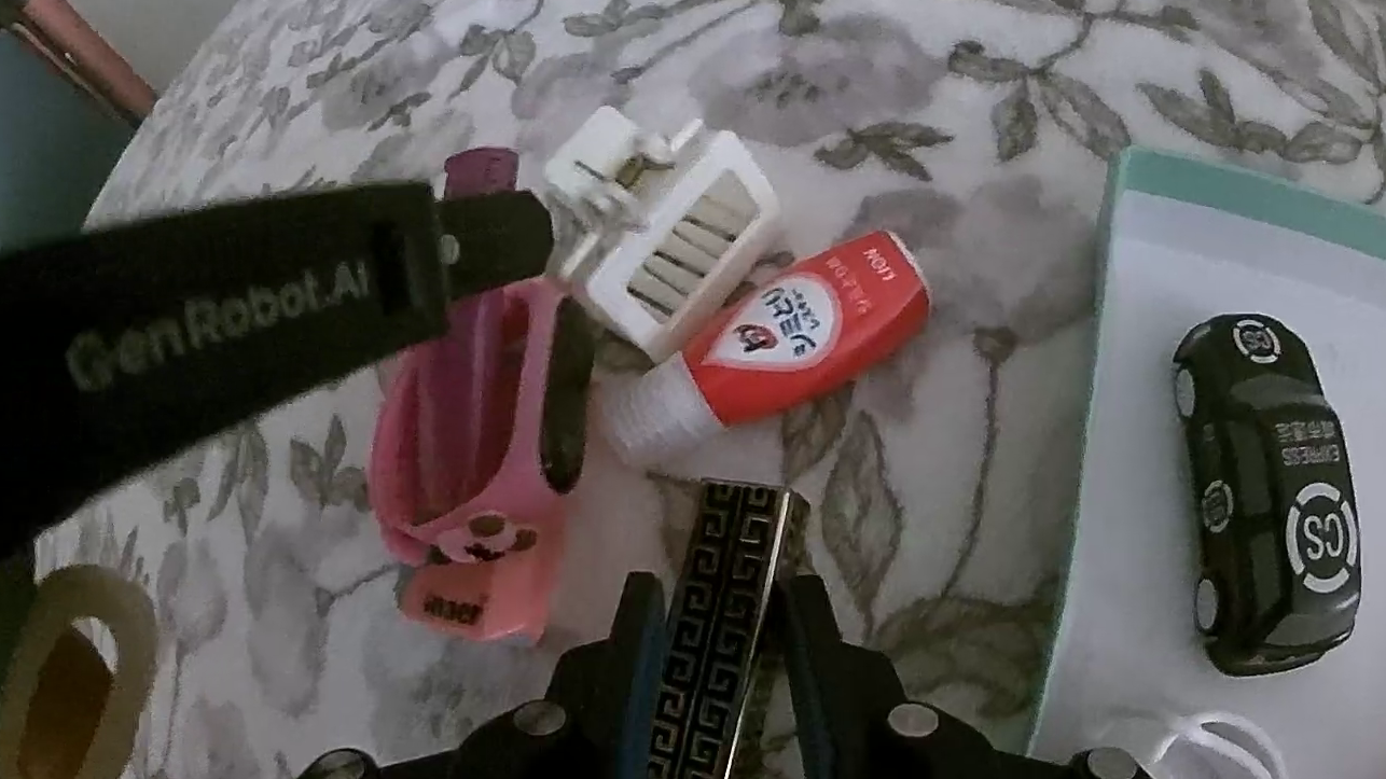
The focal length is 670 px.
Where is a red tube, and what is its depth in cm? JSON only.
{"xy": [842, 309], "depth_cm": 13.2}
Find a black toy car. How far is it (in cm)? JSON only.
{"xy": [1279, 533], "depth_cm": 8.0}
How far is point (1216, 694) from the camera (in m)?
0.10
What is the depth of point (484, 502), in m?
0.12
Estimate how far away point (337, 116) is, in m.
0.27
